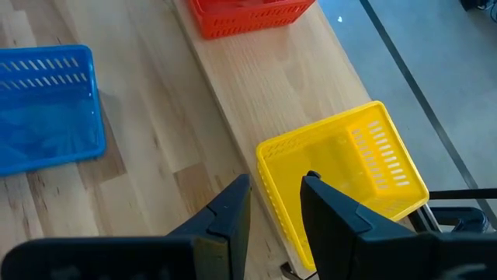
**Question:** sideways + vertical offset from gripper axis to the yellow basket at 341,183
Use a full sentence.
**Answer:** To center the yellow basket at 341,183 on the tool axis, the gripper moves 94 mm right and 97 mm down.

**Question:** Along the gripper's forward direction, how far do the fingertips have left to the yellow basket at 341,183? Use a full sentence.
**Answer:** Moving straight along its axis, the tool tip reaches the level of the yellow basket at 341,183 after 167 mm.

